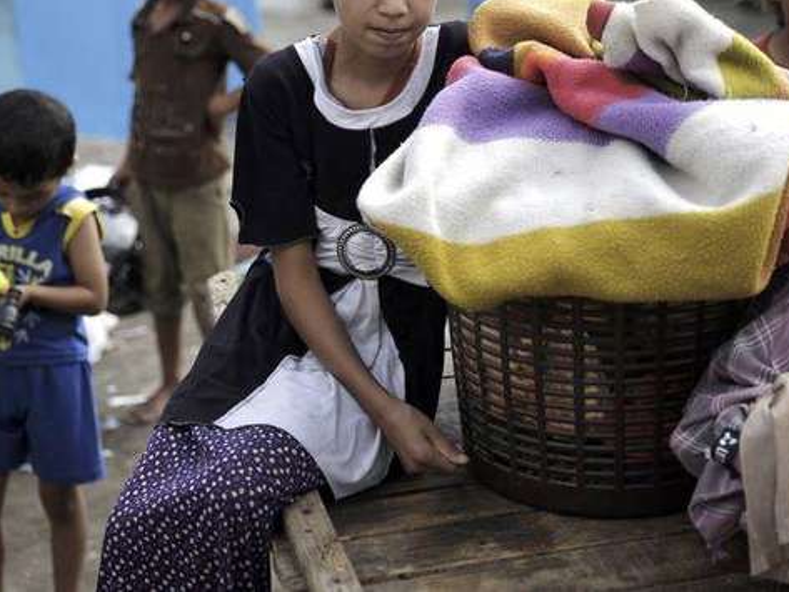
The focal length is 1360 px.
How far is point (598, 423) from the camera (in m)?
1.744
